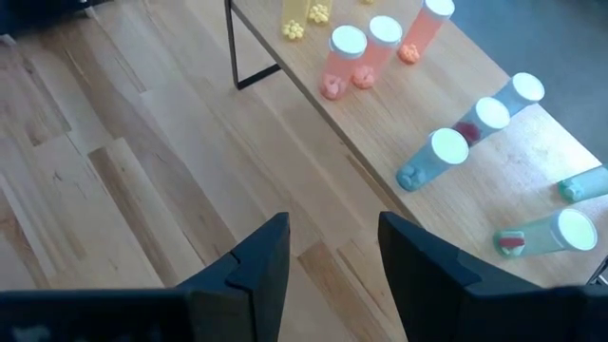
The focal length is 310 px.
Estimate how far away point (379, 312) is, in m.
0.355
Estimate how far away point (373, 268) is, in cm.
37.2
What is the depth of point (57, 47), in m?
0.413
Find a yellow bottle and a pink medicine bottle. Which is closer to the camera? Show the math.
Yellow bottle: at (288, 28), depth ≈ 29.0 cm
Pink medicine bottle: at (347, 41), depth ≈ 22.2 cm
Compare the depths: 22.2 < 29.0
Closer: pink medicine bottle
